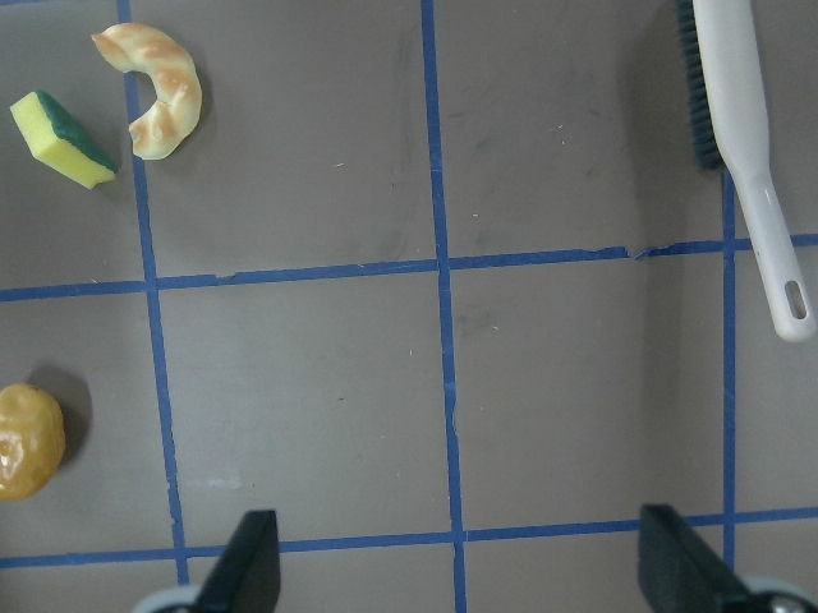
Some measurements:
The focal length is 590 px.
Q: The brush handle at pixel (794,318): how far in front of the fingers, along the direction the hand points, in centimeters? Reply in plain English.
A: Roughly 25.7 cm.
Q: Which direction and how far sideways to align the fingertips with the brush handle at pixel (794,318), in centimeters? Reply in plain English.
A: From here, 25.2 cm right.
